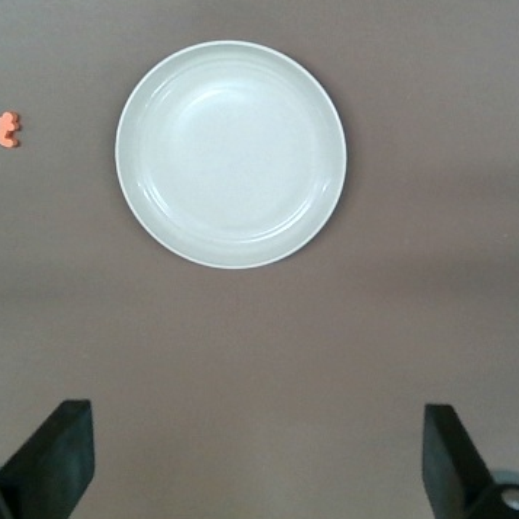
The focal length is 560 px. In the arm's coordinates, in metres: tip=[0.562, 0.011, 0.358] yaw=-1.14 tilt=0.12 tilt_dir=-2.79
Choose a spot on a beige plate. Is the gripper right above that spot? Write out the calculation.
Beige plate: at (231, 151)
Going straight down, the gripper lands at: (287, 185)
Offset right in the picture: about -0.048 m
Offset up in the picture: about 0.031 m
Picture right, in the arm's axes = (cos(yaw), sin(yaw)) = (cos(-1.14), sin(-1.14)) = (0.418, -0.909)
Picture up, in the arm's axes = (-sin(yaw), cos(yaw)) = (0.909, 0.418)
Move = offset right * picture right + offset up * picture up = -0.048 * (0.418, -0.909) + 0.031 * (0.909, 0.418) = (0.008, 0.057) m
Target = tip + move = (0.562, 0.011) + (0.008, 0.057) = (0.570, 0.068) m
Length of the move = sqrt(0.008^2 + 0.057^2) = 0.058 m
Lined up (within 0.02 m)? 0.058 >= 0.02, so no
